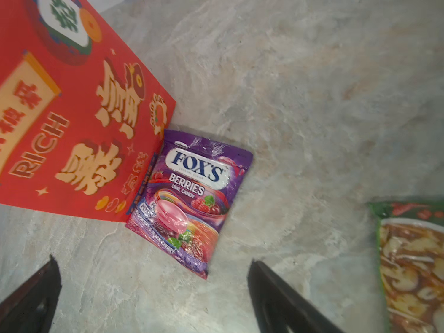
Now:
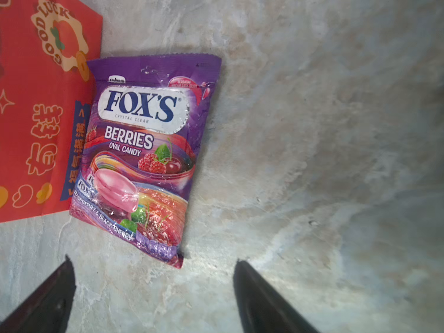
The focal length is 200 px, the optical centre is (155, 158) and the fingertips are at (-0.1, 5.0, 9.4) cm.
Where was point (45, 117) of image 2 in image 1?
[140, 160]
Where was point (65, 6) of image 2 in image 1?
[161, 96]
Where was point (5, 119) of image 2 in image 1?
[128, 158]
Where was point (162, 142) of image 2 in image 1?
[210, 193]
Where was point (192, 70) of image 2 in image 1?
[234, 156]
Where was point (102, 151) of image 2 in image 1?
[166, 188]
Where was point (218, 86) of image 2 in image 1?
[248, 169]
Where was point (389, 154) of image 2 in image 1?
[337, 231]
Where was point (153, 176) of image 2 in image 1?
[200, 213]
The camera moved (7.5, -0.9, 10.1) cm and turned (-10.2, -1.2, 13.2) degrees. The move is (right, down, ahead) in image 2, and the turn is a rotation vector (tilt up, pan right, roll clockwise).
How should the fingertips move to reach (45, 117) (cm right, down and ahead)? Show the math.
Match in image 1: (140, 160)
Lens distortion: small
With the camera's turn undone = (140, 160) rotated by (10.2, 1.2, -13.2) degrees = (141, 127)
Parallax in x = 141 − 45 = 96 px
Pixels from centre = 141 − 155 = -14 px
Depth = (focal length × move right − pixels from centre × move ahead) / parallax = (200 × 7.5 − (-14) × 10.1) / 96 = (1500 − (-141.4)) / 96 = 1641.4 / 96 = 17.1 cm
Right of the camera ≈ -9.4 cm
Down from the camera ≈ -3.3 cm
From the fingertips = (right, down, depth) − fingertips = (-9.4, -3.3, 17.1) − (-0.1, 5.0, 9.4) = (-9.3, -8.3, 7.7) cm
Between the fingers? no
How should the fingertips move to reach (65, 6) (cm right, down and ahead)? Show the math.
Match in image 1: (161, 96)
Lens distortion: small
With the camera's turn undone = (161, 96) rotated by (10.2, 1.2, -13.2) degrees = (146, 54)
Parallax in x = 146 − 65 = 81 px
Pixels from centre = 146 − 155 = -9 px
Depth = (focal length × move right − pixels from centre × move ahead) / parallax = (200 × 7.5 − (-9) × 10.1) / 81 = (1500 − (-90.9)) / 81 = 1590.9 / 81 = 19.6 cm
Right of the camera ≈ -8.8 cm
Down from the camera ≈ -14.0 cm
From the fingertips = (right, down, depth) − fingertips = (-8.8, -14.0, 19.6) − (-0.1, 5.0, 9.4) = (-8.7, -19.0, 10.2) cm
Between the fingers? no
